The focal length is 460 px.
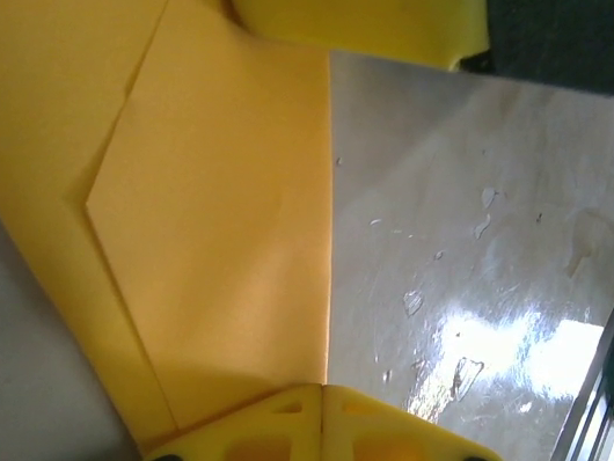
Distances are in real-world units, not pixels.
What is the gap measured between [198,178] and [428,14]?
0.130ft

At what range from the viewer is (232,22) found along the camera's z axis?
72 mm

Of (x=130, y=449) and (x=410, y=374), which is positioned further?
(x=410, y=374)

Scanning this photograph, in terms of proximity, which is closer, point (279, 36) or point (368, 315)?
point (279, 36)

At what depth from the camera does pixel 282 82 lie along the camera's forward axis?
0.079 m

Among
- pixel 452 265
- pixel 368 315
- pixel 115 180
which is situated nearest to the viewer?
pixel 115 180

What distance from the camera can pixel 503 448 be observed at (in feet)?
0.553

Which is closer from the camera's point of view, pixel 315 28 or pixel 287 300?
pixel 315 28

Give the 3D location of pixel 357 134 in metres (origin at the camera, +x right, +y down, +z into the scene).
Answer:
(0.011, -0.021, 0.100)

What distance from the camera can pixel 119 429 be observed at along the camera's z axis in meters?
0.070

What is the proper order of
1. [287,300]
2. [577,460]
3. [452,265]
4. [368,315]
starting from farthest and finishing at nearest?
[577,460]
[452,265]
[368,315]
[287,300]

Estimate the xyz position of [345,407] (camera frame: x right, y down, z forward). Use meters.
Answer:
(0.007, 0.032, 0.081)

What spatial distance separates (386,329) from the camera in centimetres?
11.3

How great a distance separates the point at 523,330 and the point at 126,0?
168mm

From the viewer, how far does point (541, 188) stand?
0.560 feet

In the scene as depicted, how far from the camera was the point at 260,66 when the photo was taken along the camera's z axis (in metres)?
0.076

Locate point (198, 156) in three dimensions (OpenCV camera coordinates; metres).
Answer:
(-0.017, -0.011, 0.071)

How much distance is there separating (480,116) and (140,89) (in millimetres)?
104

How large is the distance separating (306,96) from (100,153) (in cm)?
3.8

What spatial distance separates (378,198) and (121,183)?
0.060 meters

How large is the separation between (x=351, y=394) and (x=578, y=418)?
0.211 metres

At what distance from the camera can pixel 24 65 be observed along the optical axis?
5.6 centimetres

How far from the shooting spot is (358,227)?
0.102 m
